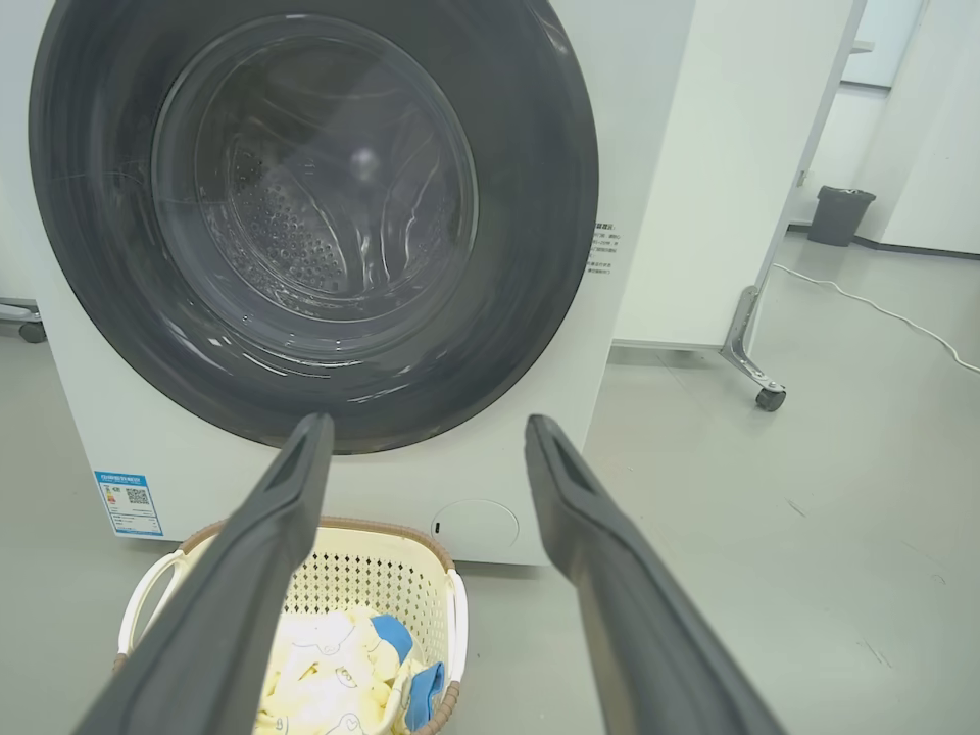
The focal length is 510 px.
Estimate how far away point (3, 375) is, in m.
1.035
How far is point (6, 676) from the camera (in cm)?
50.4
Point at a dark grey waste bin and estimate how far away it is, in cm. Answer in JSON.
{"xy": [842, 202], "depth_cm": 273.6}
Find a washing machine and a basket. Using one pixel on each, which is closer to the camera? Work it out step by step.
Washing machine: at (326, 182), depth ≈ 46.6 cm
Basket: at (380, 568), depth ≈ 55.5 cm
Depths: 46.6 < 55.5
Closer: washing machine
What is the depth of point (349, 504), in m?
0.598
